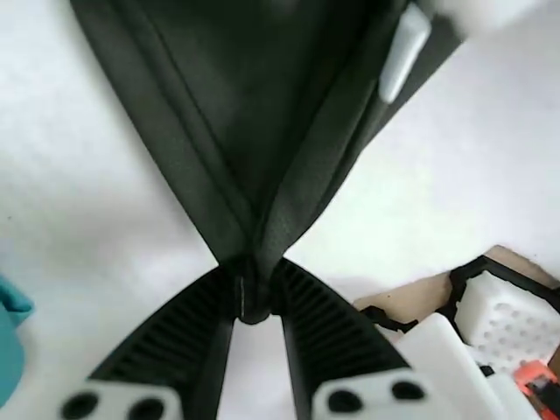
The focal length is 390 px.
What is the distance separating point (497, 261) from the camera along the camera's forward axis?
0.590 feet

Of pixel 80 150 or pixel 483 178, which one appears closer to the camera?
pixel 80 150

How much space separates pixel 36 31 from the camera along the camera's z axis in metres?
0.106

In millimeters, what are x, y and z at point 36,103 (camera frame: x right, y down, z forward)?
(-71, -31, 115)

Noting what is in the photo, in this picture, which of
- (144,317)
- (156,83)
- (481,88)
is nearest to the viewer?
(156,83)

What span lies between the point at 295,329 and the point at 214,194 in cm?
5.3

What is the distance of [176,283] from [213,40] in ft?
0.301

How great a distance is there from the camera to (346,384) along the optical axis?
76 mm

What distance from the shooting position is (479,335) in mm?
181

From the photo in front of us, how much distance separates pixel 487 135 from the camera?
5.64 inches

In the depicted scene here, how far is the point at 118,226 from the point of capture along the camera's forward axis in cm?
14.0

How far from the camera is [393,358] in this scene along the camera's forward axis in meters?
0.086

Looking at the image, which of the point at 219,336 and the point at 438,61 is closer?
the point at 219,336

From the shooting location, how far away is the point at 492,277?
0.584ft

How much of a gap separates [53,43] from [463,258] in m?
0.169

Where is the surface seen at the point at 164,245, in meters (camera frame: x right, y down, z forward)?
(-0.043, 0.014, 0.147)

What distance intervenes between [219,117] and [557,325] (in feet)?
0.599

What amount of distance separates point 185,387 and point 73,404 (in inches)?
0.80

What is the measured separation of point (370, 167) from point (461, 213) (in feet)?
0.155

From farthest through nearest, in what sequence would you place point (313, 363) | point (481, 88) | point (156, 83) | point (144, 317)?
point (144, 317)
point (481, 88)
point (156, 83)
point (313, 363)

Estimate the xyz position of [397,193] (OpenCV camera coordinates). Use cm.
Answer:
(4.5, -0.6, 15.1)

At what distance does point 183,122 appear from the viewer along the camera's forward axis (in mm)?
121

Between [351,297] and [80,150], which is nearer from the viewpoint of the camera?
[80,150]
